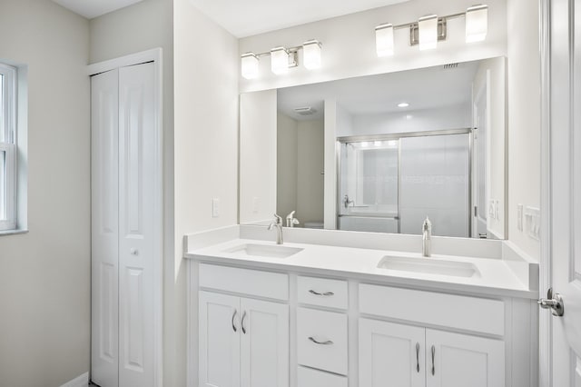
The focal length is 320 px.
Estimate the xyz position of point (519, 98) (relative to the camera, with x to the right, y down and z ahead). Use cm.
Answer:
(109, -45, 152)

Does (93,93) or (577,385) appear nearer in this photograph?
(577,385)

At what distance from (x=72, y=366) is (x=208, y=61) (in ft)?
7.15

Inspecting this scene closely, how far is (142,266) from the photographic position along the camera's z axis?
1984 mm

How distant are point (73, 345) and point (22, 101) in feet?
5.09

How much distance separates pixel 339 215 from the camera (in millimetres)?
2189

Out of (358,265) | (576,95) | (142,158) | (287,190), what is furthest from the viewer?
(287,190)

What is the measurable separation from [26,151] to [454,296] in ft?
7.80

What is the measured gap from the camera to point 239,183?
2451mm

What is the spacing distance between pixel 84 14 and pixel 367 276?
241 cm

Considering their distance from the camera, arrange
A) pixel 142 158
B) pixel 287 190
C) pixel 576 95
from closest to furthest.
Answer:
pixel 576 95 < pixel 142 158 < pixel 287 190

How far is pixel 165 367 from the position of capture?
190 cm

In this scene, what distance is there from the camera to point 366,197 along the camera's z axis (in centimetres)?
212

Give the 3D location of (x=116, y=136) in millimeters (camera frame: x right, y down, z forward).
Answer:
(-1123, -367, 2076)

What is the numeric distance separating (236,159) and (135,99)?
0.78 meters

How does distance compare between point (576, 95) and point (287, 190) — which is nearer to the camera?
point (576, 95)

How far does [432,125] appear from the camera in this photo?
1.96 metres

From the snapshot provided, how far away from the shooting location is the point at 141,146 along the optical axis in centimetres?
198

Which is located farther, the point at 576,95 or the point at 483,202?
the point at 483,202

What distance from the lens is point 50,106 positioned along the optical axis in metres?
1.97

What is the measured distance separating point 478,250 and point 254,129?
66.7 inches

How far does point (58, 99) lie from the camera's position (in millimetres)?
2014

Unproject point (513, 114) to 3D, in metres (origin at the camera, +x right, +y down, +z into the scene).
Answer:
(1.13, -0.40, 1.63)
